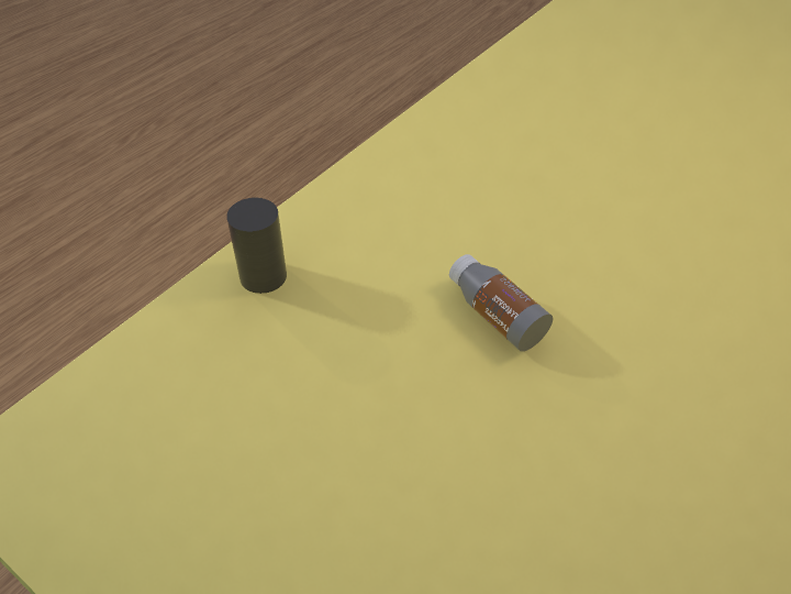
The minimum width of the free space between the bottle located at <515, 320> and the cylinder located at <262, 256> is 160 mm.
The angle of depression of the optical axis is 48 degrees.
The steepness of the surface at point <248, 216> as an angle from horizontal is 0 degrees.
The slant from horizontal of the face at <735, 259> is 0 degrees.
